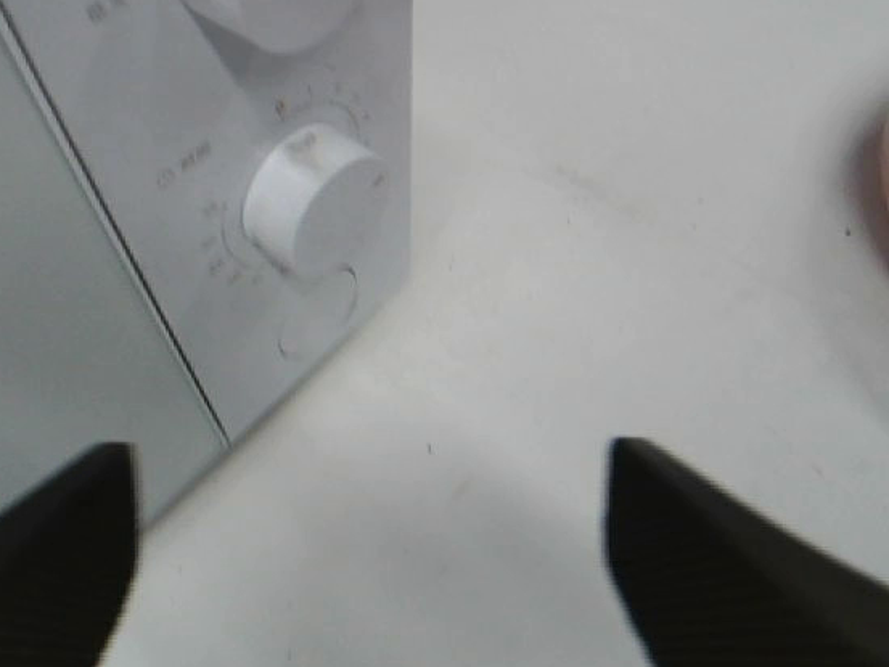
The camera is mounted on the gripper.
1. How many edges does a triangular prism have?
A triangular prism has nine edges.
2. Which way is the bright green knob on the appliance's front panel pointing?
The knob on the panel is white, not bright green.
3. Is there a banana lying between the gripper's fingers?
No, there isn't.
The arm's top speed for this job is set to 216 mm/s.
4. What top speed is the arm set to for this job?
The arm's top speed is set to 216 mm/s.
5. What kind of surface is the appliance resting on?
A plain white surface.
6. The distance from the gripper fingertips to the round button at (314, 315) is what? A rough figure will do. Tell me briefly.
The Euclidean distance from the gripper fingertips to the round button at (314, 315) is 151 millimetres.
